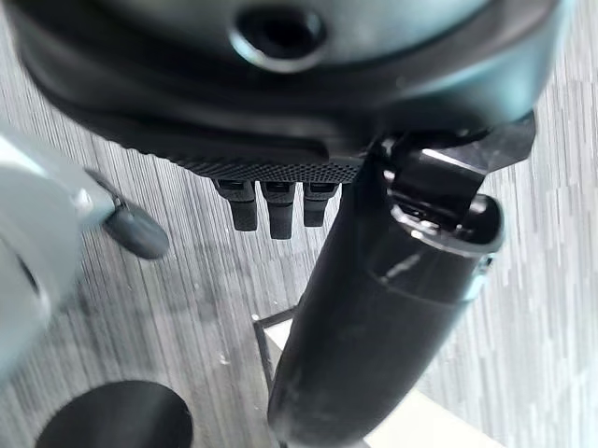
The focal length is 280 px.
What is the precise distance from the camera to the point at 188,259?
0.574 m

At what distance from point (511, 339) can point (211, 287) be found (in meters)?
1.120

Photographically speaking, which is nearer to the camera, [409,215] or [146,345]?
[409,215]

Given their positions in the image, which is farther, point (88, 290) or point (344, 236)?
point (88, 290)

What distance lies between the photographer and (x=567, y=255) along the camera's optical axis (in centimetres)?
121.1

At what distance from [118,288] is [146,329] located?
9.5cm

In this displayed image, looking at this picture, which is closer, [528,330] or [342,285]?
[342,285]

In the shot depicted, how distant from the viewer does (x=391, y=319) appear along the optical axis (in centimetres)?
6.8

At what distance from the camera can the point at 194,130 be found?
58 mm

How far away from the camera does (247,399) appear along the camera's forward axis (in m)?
0.649

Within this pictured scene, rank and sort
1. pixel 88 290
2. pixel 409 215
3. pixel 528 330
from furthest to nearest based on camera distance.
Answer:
pixel 528 330
pixel 88 290
pixel 409 215

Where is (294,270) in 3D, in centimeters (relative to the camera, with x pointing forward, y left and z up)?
(66.6, 4.1, -8.2)

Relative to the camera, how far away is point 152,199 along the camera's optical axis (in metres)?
0.539

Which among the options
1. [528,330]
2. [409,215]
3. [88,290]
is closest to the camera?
[409,215]

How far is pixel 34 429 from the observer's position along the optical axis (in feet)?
1.655

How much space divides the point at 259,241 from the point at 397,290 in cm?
57.8

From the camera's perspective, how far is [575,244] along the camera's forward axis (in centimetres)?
123.1

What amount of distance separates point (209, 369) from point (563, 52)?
1575mm

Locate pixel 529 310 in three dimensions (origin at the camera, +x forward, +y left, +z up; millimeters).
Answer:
(1117, -855, -294)

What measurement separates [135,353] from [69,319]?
0.424 feet

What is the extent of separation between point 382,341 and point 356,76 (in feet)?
0.195

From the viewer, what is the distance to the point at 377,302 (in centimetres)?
6.7

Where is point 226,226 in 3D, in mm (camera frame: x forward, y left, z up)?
(596, 179, 19)
